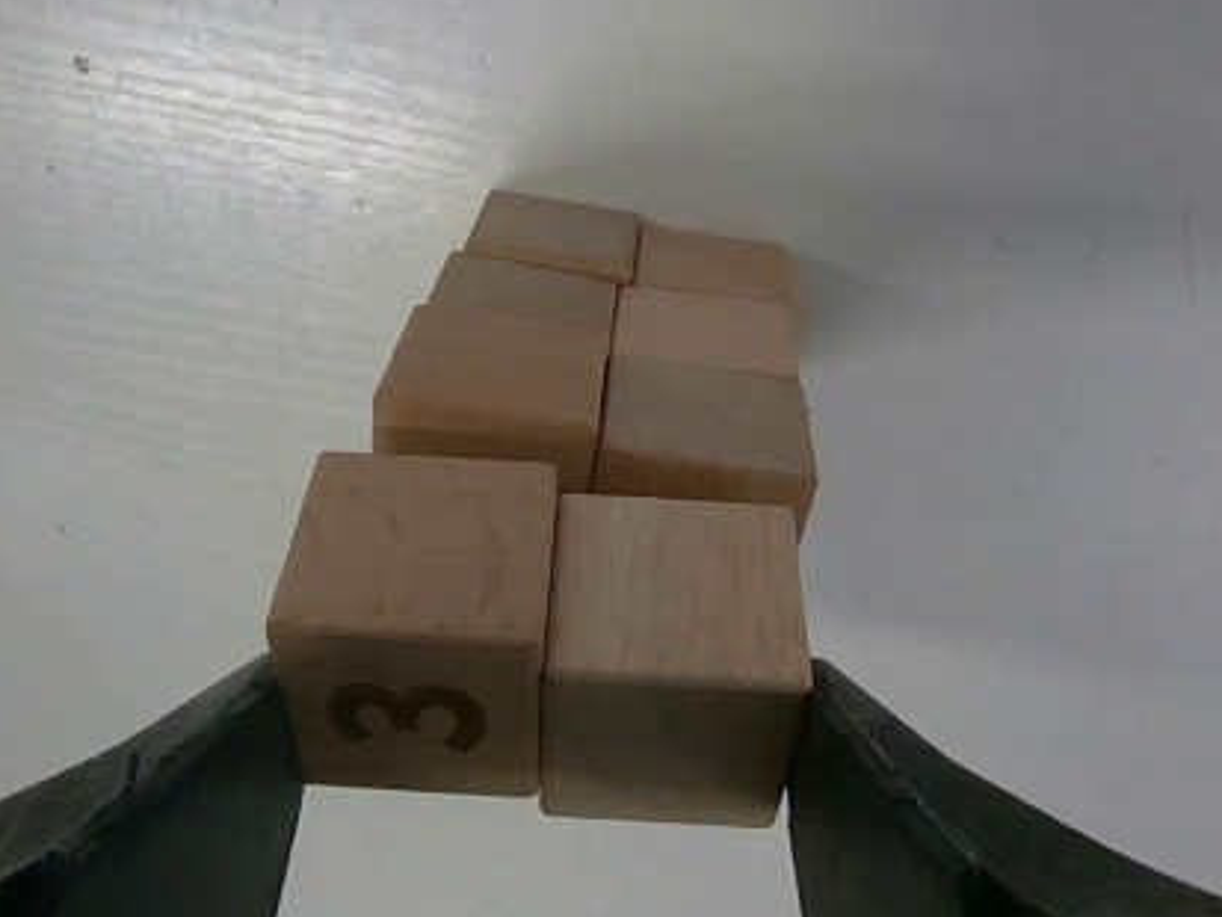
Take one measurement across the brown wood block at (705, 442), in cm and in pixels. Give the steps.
True span ≈ 2.8 cm
Edges: (606, 428), (811, 457)
Span in pixels = sqrt((811 - 606)^2 + (457 - 428)^2) = 207 px
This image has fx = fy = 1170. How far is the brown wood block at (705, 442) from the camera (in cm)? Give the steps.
Depth = focal length * true span / span in pixels = 1170 * 2.8 / 207 = 15.8 cm
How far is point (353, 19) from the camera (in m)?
0.21
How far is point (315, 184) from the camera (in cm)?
22.8
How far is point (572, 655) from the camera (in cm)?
13.3
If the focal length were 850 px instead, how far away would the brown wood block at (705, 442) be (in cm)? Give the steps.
Depth = focal length * true span / span in pixels = 850 * 2.8 / 207 = 11.5 cm
